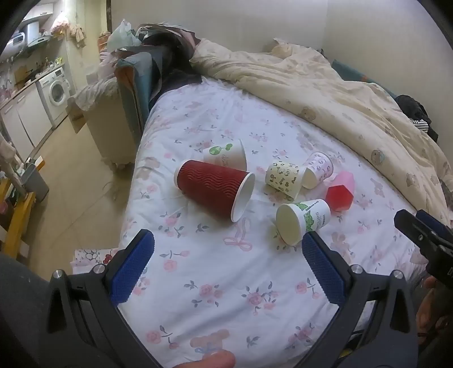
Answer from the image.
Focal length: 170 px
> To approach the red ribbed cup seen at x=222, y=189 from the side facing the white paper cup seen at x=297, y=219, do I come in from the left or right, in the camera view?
Right
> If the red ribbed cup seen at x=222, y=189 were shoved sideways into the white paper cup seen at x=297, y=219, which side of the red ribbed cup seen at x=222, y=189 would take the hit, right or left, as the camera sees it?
Right
